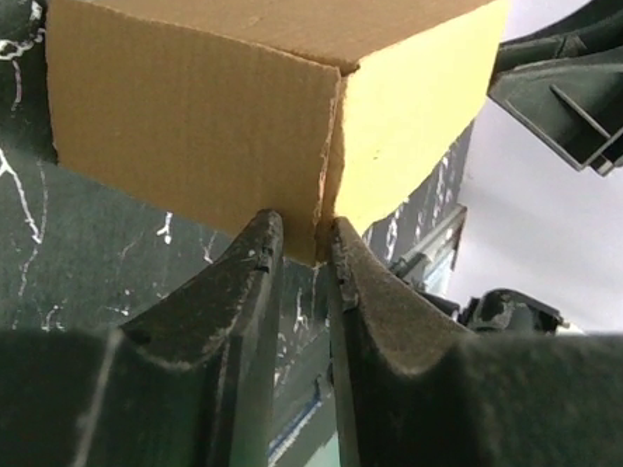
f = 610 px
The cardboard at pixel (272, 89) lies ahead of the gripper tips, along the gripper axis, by 1.7 cm.
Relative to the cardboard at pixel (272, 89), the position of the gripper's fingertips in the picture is lower.
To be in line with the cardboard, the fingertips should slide 0.6 cm left.
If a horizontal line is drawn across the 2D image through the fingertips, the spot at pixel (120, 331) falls below it.
